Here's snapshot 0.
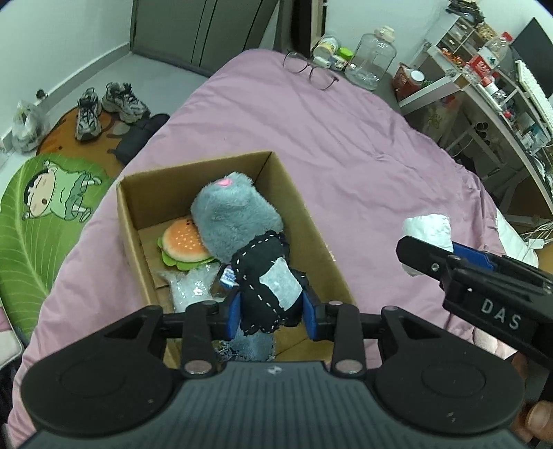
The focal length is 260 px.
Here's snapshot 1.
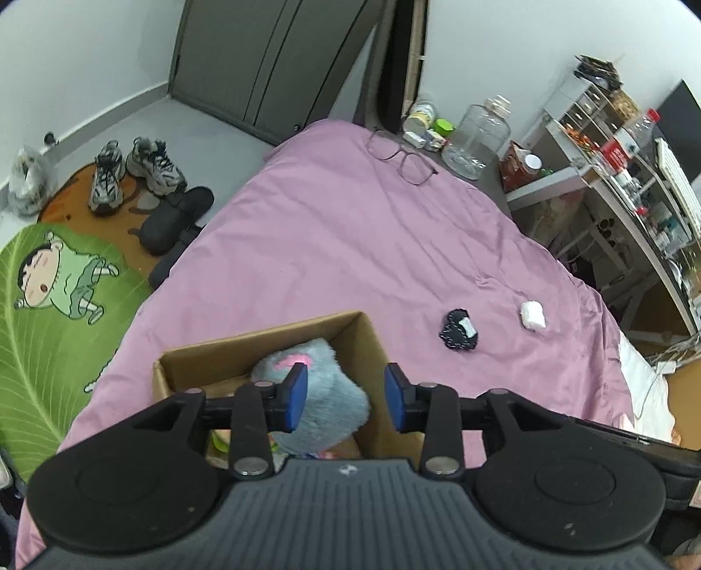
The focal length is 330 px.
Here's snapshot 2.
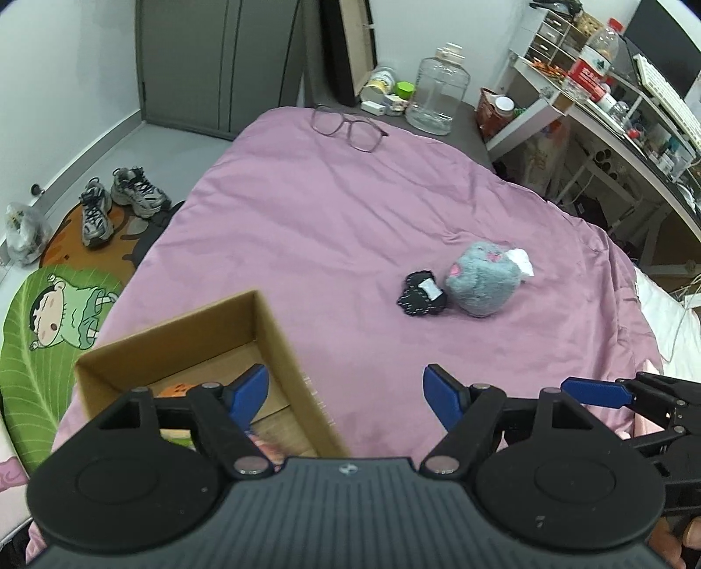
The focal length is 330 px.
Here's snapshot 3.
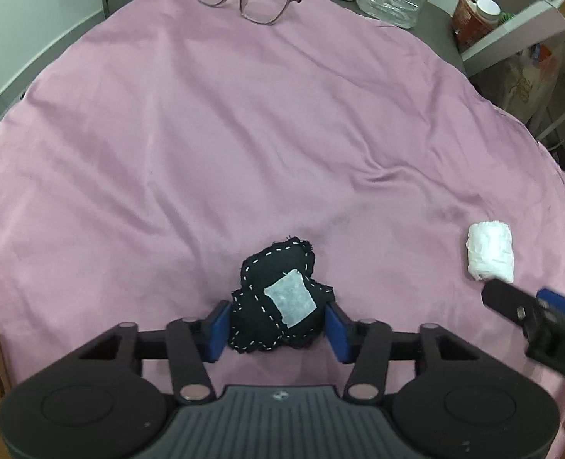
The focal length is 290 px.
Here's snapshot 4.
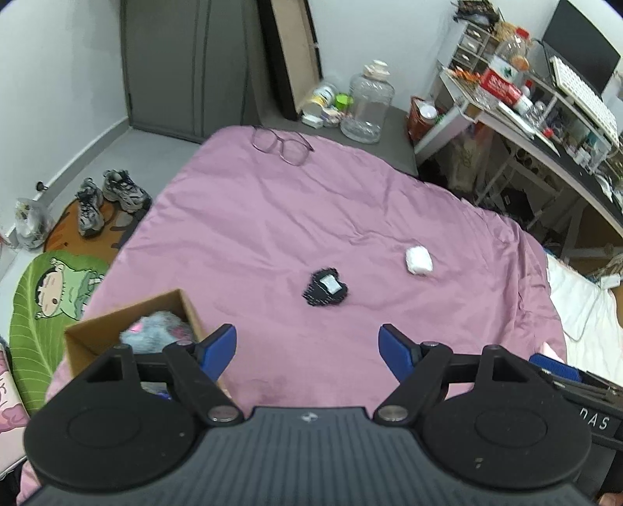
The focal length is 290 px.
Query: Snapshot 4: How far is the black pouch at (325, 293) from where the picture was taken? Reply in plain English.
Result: 0.410 m or so.
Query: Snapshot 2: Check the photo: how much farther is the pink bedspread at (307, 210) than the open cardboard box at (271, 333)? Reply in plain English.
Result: 0.177 m.
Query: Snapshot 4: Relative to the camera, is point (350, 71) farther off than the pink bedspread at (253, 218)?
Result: yes
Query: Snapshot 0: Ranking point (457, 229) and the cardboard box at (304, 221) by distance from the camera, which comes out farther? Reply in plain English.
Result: Point (457, 229) is the more distant one.
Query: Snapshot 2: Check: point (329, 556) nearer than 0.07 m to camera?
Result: yes
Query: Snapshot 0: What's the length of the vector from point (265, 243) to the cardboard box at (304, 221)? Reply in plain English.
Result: approx 0.101 m
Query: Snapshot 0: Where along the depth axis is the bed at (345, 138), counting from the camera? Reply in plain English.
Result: Depth: 0.460 m.
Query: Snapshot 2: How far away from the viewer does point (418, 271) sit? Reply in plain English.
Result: Its depth is about 0.393 m.
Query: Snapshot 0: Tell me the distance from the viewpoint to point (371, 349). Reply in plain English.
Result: Close to 0.282 m.
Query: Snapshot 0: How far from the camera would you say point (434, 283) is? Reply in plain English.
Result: Roughly 0.361 m from the viewpoint.
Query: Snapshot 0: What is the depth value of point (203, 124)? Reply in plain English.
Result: 0.357 m, roughly.
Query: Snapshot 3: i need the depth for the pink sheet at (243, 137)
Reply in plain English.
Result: Roughly 0.191 m from the viewpoint.
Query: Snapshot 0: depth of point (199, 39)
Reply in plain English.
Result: The camera is 0.997 m from point (199, 39).
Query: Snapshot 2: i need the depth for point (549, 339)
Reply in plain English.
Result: I'd say 0.379 m.
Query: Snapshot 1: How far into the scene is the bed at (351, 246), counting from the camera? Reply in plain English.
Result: Roughly 0.409 m.
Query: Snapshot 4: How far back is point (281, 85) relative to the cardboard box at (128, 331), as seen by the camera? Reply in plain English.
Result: By about 0.427 m.
